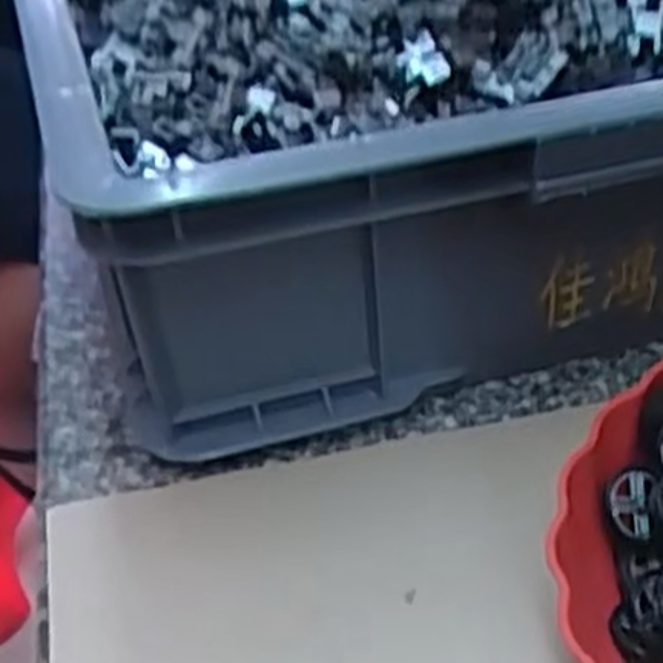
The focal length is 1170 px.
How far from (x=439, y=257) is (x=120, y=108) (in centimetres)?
20.4

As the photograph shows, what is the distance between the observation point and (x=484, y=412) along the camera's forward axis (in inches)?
18.71

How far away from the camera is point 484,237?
1.422ft

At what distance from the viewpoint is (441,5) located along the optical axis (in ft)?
1.944

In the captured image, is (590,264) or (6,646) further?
(6,646)

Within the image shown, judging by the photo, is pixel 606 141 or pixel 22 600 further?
pixel 22 600

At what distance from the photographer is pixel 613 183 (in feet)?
1.397

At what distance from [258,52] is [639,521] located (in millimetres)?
310

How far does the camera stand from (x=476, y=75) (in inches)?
22.86

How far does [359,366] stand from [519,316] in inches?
2.68

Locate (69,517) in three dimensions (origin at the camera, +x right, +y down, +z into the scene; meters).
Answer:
(-0.097, 0.070, 0.441)

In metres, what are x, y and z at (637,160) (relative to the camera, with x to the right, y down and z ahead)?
(0.110, -0.061, 0.419)

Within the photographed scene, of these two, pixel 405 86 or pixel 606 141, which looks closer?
pixel 606 141

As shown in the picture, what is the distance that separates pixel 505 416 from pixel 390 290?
7.6 centimetres

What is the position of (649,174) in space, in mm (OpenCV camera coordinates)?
(117, -57, 428)

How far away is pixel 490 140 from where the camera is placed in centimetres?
39.7

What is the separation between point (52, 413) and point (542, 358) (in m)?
0.205

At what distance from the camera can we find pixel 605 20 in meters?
0.591

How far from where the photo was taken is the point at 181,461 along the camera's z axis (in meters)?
0.454

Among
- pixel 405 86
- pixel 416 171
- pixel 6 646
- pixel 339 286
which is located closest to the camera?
pixel 416 171

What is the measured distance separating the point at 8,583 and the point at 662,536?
40.14 inches

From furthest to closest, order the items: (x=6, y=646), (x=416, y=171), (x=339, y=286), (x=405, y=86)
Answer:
(x=6, y=646) > (x=405, y=86) > (x=339, y=286) > (x=416, y=171)

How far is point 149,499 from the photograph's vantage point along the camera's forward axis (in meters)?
0.451
